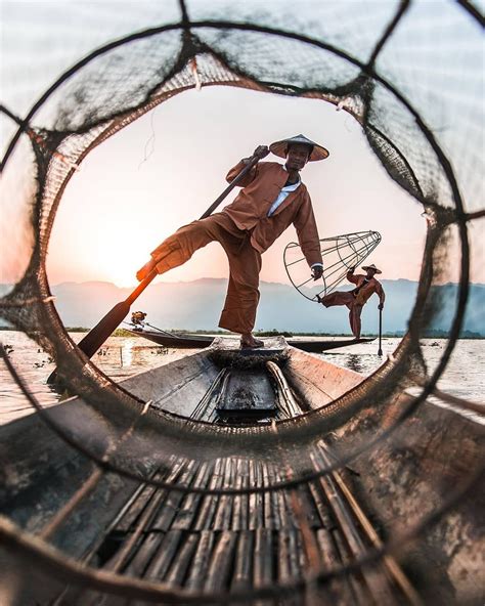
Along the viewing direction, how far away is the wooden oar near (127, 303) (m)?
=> Roughly 4.572 m from the viewpoint.
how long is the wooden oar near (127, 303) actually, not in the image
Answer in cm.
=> My estimate is 222.2 cm.
